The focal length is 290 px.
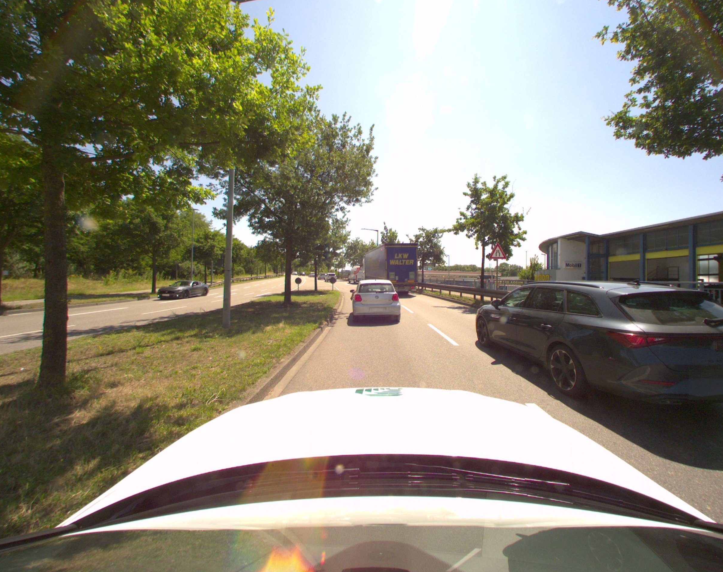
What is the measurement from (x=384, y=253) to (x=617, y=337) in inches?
763

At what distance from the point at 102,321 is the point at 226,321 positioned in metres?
6.50

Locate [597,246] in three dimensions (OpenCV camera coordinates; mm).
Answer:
(21650, -3591, 25543)

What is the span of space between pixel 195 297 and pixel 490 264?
3946 cm

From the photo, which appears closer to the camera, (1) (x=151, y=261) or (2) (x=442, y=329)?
(2) (x=442, y=329)

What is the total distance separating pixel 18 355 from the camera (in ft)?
18.7

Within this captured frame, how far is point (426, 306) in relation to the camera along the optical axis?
14.3 meters

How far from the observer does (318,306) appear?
13.7 metres

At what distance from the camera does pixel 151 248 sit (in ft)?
89.9

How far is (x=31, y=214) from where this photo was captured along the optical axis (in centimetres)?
1499

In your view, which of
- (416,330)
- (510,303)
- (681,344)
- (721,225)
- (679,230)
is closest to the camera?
(681,344)

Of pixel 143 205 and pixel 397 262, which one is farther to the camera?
pixel 397 262

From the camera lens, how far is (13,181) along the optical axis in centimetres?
454

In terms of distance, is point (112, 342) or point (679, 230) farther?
point (679, 230)

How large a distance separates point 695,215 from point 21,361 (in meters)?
29.2

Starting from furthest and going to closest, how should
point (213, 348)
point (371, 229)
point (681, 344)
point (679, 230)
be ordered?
point (371, 229) → point (679, 230) → point (213, 348) → point (681, 344)

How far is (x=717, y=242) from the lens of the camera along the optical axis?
16.2 meters

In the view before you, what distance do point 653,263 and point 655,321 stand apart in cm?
3216

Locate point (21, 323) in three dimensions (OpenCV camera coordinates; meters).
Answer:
(-12.59, 1.35, 11.54)

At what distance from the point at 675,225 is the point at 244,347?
88.2 feet

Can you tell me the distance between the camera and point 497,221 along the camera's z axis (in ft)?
46.3

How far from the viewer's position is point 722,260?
77.4 feet

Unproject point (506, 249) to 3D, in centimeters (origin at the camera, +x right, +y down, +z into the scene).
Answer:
(763, -192, 1487)
